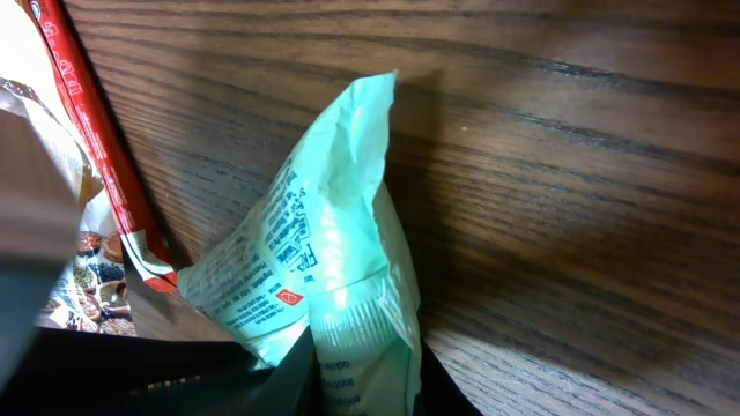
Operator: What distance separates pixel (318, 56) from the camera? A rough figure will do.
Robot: 9 centimeters.
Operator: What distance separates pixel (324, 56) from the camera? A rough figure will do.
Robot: 9 centimeters.
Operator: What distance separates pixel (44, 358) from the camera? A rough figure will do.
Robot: 9 centimeters.
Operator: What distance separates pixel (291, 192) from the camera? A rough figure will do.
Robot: 8 centimeters.
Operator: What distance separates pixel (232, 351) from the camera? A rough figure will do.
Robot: 13 centimeters.
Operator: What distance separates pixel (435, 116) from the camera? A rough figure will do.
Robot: 8 centimeters.
